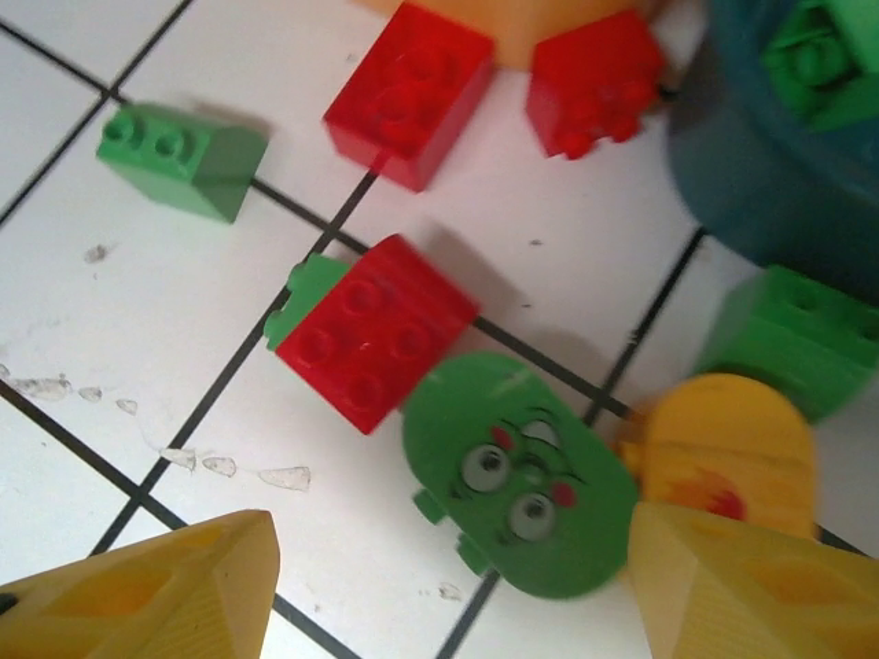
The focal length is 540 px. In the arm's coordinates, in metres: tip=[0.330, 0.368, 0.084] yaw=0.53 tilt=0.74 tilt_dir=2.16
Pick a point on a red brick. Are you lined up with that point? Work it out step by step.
Red brick: at (409, 89)
Where the gripper would land if lowered straight down: (459, 524)
Error right in the image ~ -0.012 m
Error up in the image ~ 0.123 m
Image right, in the arm's axes = (cos(yaw), sin(yaw)) = (cos(0.53), sin(0.53)) = (0.863, 0.506)
Image up, in the arm's axes = (-sin(yaw), cos(yaw)) = (-0.506, 0.863)
Move = error right * image right + error up * image up = -0.012 * (0.863, 0.506) + 0.123 * (-0.506, 0.863) = (-0.073, 0.100) m
Goal = tip + move = (0.330, 0.368) + (-0.073, 0.100) = (0.257, 0.468) m
Length of the move = sqrt((-0.073)**2 + 0.100**2) = 0.124 m
Lined up (within 0.02 m)? 0.124 >= 0.02, so no
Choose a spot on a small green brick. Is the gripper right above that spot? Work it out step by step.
Small green brick: at (179, 158)
Where the gripper would land if lowered straight down: (459, 524)
Error right in the image ~ -0.074 m
Error up in the image ~ 0.097 m
Image right, in the arm's axes = (cos(yaw), sin(yaw)) = (cos(0.53), sin(0.53)) = (0.863, 0.506)
Image up, in the arm's axes = (-sin(yaw), cos(yaw)) = (-0.506, 0.863)
Move = error right * image right + error up * image up = -0.074 * (0.863, 0.506) + 0.097 * (-0.506, 0.863) = (-0.113, 0.046) m
Goal = tip + move = (0.330, 0.368) + (-0.113, 0.046) = (0.217, 0.414) m
Length of the move = sqrt((-0.113)**2 + 0.046**2) = 0.122 m
Lined up (within 0.02 m)? 0.122 >= 0.02, so no
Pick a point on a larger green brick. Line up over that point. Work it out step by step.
Larger green brick: at (804, 337)
Where the gripper would land if lowered straight down: (459, 524)
Error right in the image ~ 0.086 m
Error up in the image ~ 0.042 m
Image right, in the arm's axes = (cos(yaw), sin(yaw)) = (cos(0.53), sin(0.53)) = (0.863, 0.506)
Image up, in the arm's axes = (-sin(yaw), cos(yaw)) = (-0.506, 0.863)
Move = error right * image right + error up * image up = 0.086 * (0.863, 0.506) + 0.042 * (-0.506, 0.863) = (0.053, 0.080) m
Goal = tip + move = (0.330, 0.368) + (0.053, 0.080) = (0.383, 0.448) m
Length of the move = sqrt(0.053**2 + 0.080**2) = 0.096 m
Lined up before the move (within 0.02 m)? 0.096 >= 0.02, so no
